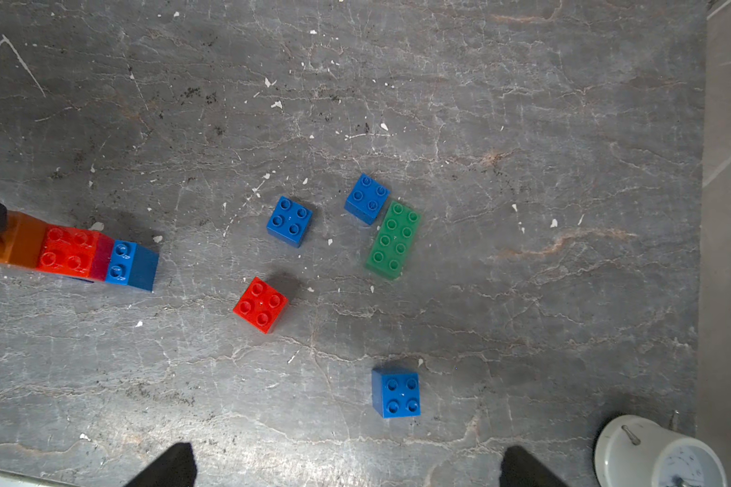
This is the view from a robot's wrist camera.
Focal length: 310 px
Which way in the image would the blue brick at (x=289, y=222) need to slide to cover the white clock, right or left? -> Right.
Horizontally speaking, is the green brick at (x=401, y=222) between the white clock and the left edge of the image? -> Yes.
